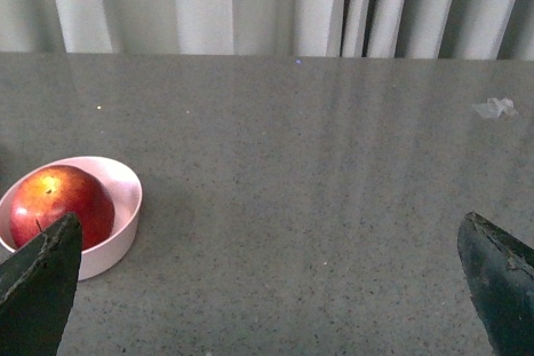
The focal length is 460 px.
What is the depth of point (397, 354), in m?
0.316
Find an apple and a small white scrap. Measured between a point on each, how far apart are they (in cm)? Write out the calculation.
Apple: at (61, 189), depth ≈ 35.6 cm
Small white scrap: at (495, 107), depth ≈ 60.1 cm
Offset in the image plane ≈ 49.0 cm
Depth offset = 60.1 - 35.6 = 24.5 cm
Total distance = √(offset in the image plane² + depth offset²) = √(49.0² + 24.5²) = 54.8 cm
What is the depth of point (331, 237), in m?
0.407
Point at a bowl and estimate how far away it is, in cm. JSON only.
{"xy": [113, 174], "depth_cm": 43.2}
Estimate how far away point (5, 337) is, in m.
0.072
